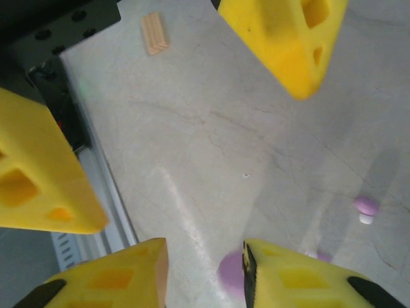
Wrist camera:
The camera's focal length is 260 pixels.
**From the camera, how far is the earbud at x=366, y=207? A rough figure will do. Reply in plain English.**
The z-distance from the camera to the earbud at x=366, y=207 is 249 mm.

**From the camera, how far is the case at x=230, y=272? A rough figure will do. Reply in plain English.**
The z-distance from the camera to the case at x=230, y=272 is 290 mm.

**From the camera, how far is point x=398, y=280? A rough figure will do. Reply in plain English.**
The z-distance from the camera to point x=398, y=280 is 240 mm.

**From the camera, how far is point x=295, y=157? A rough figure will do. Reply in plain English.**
The z-distance from the camera to point x=295, y=157 is 291 mm.

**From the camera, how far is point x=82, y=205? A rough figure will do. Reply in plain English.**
The z-distance from the camera to point x=82, y=205 is 82 mm.

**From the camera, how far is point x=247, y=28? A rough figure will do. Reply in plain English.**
The z-distance from the camera to point x=247, y=28 is 96 mm.

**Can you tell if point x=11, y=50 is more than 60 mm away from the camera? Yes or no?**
yes

